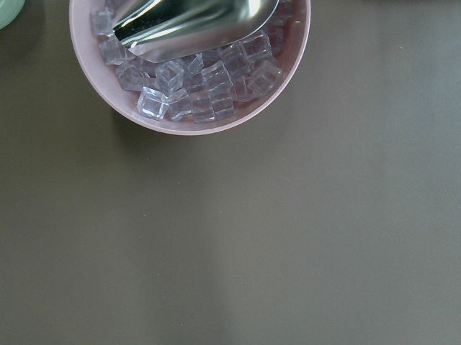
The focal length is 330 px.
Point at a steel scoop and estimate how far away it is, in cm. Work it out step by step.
Position in the image: (160, 30)
Edge pixels: (114, 31), (256, 31)
Size in the image = 256 − 114 = 142 px
Real size ≈ 12.2 cm
Depth = focal length × real size / size in the image = 330 × 12.2 / 142 = 28.4 cm
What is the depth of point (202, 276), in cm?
37.7
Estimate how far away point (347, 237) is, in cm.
37.0
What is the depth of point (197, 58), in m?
0.306
